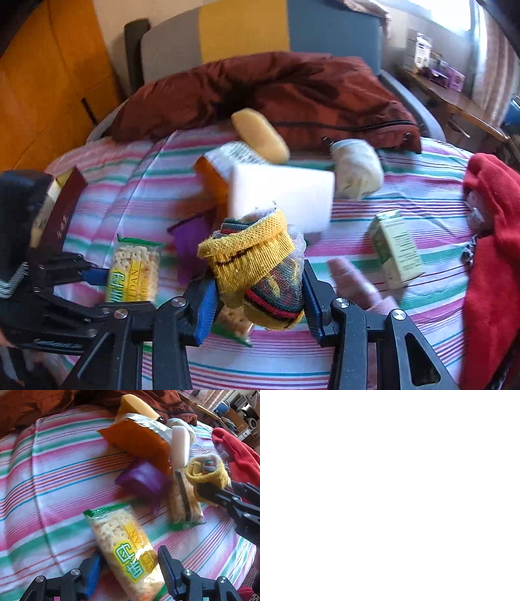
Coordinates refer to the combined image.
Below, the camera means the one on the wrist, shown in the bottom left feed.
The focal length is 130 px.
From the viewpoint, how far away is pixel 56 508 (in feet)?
0.397

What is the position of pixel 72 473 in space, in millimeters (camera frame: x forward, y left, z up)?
(146, 72, 30)

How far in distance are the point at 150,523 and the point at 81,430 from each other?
0.185 m

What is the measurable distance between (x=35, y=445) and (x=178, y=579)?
243mm

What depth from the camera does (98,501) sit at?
0.140m

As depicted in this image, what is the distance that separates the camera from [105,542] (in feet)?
0.301

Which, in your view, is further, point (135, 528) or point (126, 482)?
point (126, 482)

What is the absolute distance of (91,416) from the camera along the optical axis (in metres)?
0.211

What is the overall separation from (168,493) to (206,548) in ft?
0.346

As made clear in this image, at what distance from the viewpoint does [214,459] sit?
13.1cm

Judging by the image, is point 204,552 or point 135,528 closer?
point 135,528

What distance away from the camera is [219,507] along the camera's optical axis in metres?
0.206

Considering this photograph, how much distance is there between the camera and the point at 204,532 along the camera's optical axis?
0.167 meters

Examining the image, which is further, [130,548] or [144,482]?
[144,482]

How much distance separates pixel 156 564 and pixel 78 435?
211 millimetres

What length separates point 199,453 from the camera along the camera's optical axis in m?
0.273

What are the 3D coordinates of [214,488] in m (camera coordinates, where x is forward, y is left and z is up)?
(0.131, -0.104, 0.013)
